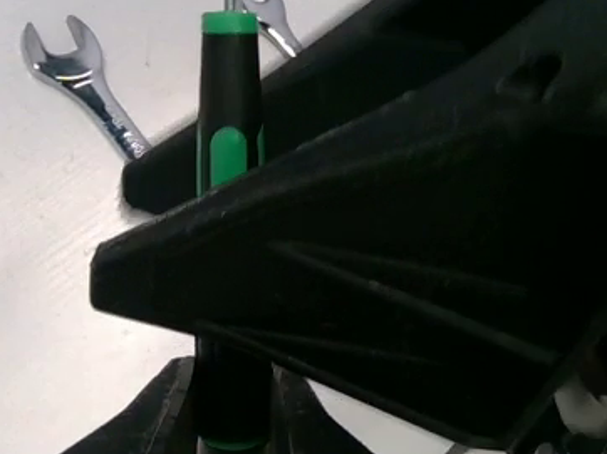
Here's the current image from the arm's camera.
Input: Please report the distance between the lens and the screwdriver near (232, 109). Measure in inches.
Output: 4.7
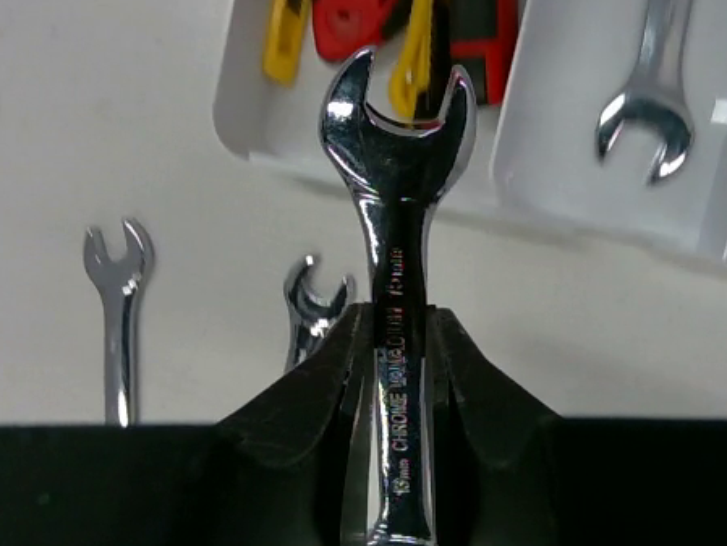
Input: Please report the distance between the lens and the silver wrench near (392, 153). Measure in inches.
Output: 5.1
